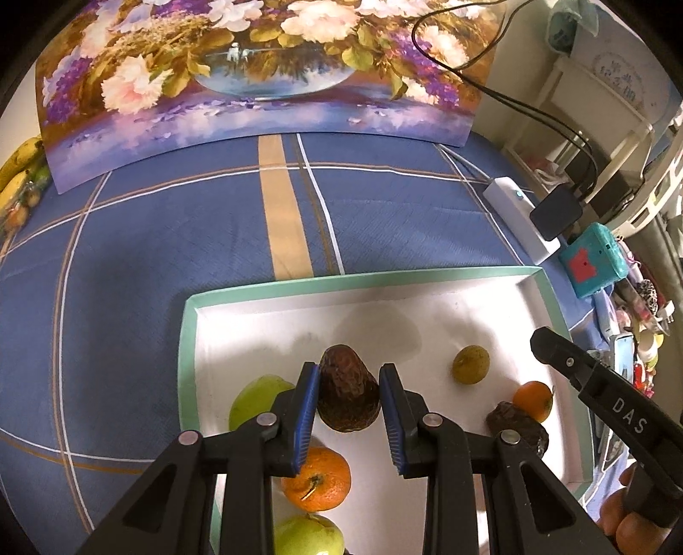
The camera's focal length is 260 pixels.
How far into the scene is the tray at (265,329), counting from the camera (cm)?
Approximately 15.5 cm

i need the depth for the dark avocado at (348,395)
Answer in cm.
Approximately 10.9 cm

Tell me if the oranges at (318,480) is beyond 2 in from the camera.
Yep

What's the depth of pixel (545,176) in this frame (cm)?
Approximately 35.7 cm

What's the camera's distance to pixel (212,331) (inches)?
Approximately 5.8 in

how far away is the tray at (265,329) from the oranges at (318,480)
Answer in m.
Approximately 0.093 m

